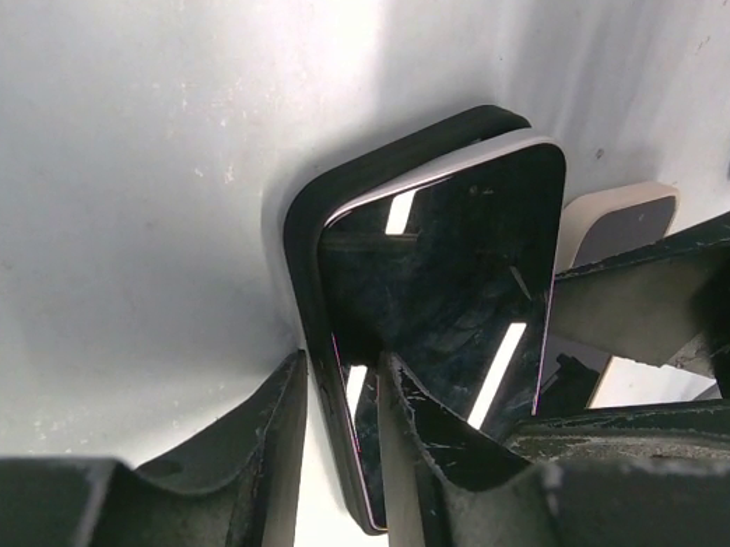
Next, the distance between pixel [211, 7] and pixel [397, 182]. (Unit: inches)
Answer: 2.0 in
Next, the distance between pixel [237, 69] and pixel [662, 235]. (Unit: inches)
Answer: 8.0 in
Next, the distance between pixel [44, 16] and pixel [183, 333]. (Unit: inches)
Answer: 2.7 in
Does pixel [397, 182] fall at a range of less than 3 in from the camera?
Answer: nope
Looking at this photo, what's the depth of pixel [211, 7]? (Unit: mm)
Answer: 98 mm
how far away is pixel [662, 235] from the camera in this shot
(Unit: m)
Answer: 0.238 m
